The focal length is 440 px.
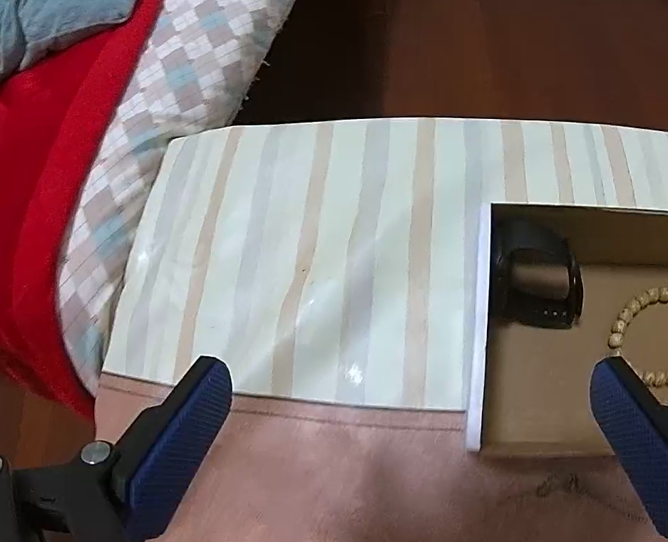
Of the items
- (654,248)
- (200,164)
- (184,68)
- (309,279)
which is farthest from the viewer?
(184,68)

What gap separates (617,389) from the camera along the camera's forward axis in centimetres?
8.6

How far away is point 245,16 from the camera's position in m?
0.43

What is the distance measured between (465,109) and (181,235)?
2.366 ft

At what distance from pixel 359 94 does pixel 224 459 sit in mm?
846

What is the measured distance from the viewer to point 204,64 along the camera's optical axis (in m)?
0.40

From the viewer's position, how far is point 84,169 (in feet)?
1.08

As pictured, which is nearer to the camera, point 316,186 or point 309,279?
point 309,279

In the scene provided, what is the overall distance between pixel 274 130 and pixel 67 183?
7.41 inches

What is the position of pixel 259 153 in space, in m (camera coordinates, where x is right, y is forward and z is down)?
(-0.062, 0.340, -0.093)

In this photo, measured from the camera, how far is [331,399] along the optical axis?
10.16 inches

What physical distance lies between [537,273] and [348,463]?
16.3cm

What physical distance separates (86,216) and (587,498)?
405 mm

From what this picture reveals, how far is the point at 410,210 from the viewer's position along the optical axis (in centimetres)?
28.9

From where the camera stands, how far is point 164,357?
0.29 m

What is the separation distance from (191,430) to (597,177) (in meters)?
0.30

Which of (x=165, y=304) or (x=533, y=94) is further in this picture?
(x=533, y=94)

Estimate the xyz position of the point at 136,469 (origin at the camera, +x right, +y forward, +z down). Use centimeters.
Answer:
(-3.9, 7.2, 3.8)

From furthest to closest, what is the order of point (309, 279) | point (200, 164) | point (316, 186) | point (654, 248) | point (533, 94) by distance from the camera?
1. point (533, 94)
2. point (200, 164)
3. point (316, 186)
4. point (309, 279)
5. point (654, 248)

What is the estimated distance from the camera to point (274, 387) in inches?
10.52

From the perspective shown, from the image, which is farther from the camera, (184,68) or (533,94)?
(533,94)

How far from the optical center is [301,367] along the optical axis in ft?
0.88

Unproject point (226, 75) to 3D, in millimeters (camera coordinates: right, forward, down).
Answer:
(-118, 412, -198)
